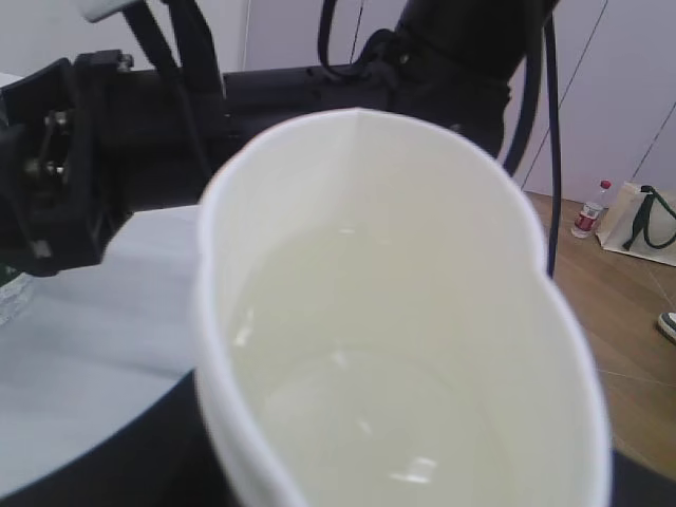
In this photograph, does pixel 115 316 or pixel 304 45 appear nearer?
pixel 115 316

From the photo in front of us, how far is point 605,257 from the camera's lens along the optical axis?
1.955 metres

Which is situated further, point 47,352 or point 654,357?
point 654,357

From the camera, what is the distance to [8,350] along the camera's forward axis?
0.769 ft

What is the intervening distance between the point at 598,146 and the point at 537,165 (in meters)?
0.234

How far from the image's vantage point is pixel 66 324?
252 mm

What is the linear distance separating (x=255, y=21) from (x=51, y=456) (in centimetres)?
183.4

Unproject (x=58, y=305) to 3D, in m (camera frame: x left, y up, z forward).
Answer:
(0.139, -0.034, 0.260)

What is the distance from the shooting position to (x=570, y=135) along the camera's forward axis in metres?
2.063

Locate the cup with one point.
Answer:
[401, 318]

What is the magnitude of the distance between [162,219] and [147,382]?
0.130 metres

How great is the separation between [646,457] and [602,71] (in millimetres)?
1350

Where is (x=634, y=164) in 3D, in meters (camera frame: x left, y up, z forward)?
(-1.184, 0.289, 2.098)

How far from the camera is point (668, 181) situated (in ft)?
6.948

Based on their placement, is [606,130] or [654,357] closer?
[654,357]

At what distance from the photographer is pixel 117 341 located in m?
0.249

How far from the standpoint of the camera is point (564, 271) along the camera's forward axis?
1814 mm

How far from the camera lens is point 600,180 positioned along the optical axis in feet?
7.045
